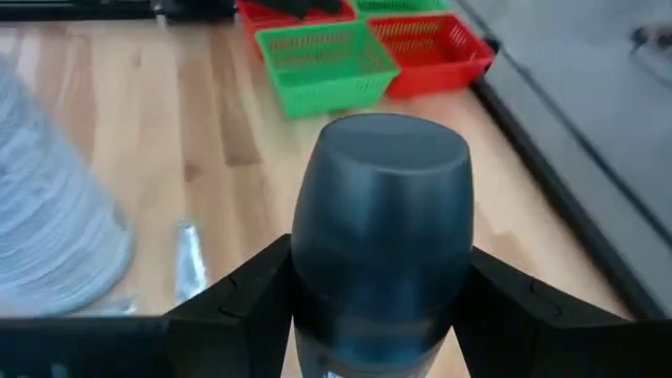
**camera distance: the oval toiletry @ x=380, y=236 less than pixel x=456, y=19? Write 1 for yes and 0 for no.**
1

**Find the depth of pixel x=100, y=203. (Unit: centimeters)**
24.5

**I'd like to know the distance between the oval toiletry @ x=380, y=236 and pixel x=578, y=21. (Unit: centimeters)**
346.3

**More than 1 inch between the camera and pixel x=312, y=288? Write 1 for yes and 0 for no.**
1

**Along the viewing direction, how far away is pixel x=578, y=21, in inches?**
104.1

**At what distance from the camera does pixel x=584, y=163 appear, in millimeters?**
1740

